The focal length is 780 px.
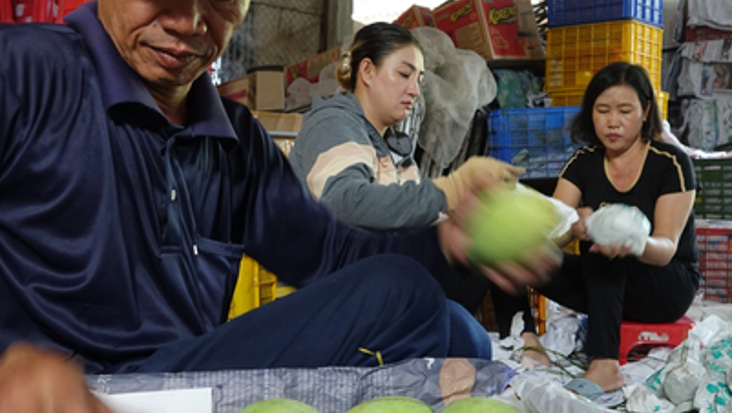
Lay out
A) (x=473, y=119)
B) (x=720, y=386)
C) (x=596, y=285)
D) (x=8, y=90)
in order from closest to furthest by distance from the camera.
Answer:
(x=8, y=90), (x=720, y=386), (x=596, y=285), (x=473, y=119)

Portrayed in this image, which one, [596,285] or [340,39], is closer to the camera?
[596,285]

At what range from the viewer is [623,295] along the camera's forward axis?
3594 millimetres

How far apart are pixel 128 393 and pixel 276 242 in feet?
2.13

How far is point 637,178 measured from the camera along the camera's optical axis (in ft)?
12.5

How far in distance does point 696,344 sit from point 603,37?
3.21 meters

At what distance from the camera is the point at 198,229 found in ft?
4.94

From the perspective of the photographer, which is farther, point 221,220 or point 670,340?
point 670,340

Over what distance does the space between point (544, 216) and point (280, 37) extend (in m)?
6.49

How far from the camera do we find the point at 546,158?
5.22 meters

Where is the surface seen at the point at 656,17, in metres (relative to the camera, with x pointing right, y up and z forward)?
(2.17, 1.41, 5.69)

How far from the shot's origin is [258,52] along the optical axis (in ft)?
25.7

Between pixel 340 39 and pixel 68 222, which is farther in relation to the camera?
pixel 340 39

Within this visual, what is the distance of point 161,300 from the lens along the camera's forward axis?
1376mm

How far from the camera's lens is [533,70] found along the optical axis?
6362 mm

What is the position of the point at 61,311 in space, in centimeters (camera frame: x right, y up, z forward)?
(-48, -17, 128)

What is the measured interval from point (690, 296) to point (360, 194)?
1.91 m

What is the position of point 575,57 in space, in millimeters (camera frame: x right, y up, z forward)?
(1539, 1089, 5632)

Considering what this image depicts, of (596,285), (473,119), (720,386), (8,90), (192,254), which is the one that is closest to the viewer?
(8,90)

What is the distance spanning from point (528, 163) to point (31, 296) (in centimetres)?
435

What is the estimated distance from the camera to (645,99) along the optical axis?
12.4ft

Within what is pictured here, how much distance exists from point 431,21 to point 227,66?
88.3 inches

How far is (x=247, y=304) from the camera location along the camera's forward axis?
3.53 meters
